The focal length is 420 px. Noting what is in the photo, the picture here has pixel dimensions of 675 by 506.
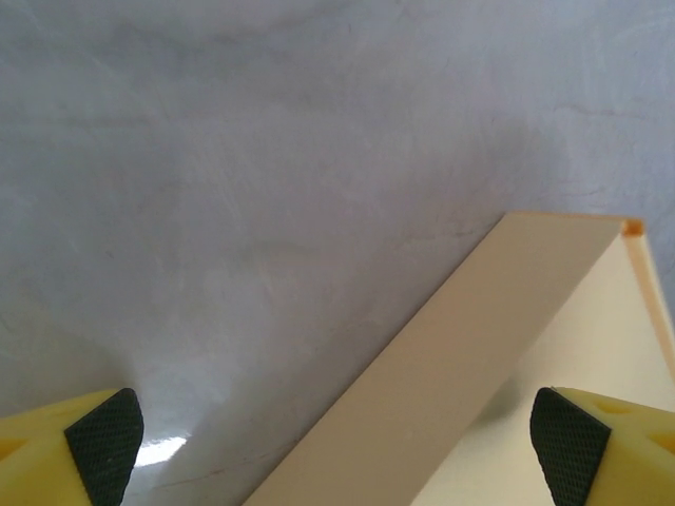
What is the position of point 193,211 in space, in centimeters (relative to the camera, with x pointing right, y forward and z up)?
(-3.2, 9.6, 1.0)

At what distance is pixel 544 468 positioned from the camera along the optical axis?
0.291ft

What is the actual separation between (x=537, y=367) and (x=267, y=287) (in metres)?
0.069

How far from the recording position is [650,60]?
0.166 m

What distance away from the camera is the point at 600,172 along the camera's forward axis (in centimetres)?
16.4

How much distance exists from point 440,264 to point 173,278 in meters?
0.081

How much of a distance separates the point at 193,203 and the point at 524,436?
3.78 inches

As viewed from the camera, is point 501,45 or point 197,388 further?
point 501,45

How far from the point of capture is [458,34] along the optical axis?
0.397 ft

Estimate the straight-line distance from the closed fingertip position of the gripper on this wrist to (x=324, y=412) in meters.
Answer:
0.032

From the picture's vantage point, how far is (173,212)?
0.309ft

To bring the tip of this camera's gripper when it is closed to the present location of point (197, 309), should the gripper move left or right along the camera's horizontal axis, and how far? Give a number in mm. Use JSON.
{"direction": "left", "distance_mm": 33}

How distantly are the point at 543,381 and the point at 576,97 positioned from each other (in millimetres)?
108

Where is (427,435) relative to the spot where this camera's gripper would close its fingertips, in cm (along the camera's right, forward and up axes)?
(2.1, -0.1, -0.5)

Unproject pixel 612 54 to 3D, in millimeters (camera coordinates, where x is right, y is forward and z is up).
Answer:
(106, 154, 75)

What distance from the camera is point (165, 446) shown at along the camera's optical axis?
0.103 meters

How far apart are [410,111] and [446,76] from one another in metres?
0.017

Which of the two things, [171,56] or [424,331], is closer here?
[171,56]

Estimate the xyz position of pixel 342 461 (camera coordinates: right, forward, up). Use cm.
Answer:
(0.3, 10.1, -5.1)

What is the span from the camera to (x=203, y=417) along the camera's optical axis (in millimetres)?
106

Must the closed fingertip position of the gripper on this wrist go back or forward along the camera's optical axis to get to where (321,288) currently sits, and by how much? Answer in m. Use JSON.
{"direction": "forward", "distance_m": 0.022}

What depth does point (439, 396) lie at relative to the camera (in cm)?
9.8

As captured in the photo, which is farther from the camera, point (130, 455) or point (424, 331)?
point (424, 331)

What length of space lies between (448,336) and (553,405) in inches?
1.26

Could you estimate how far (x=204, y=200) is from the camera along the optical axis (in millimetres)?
97
